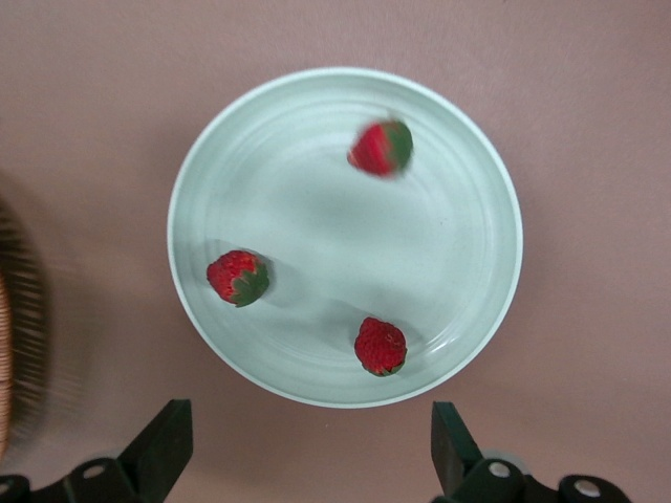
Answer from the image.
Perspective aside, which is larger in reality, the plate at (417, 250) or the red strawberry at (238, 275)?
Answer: the plate
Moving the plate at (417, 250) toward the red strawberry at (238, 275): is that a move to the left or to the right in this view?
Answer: left
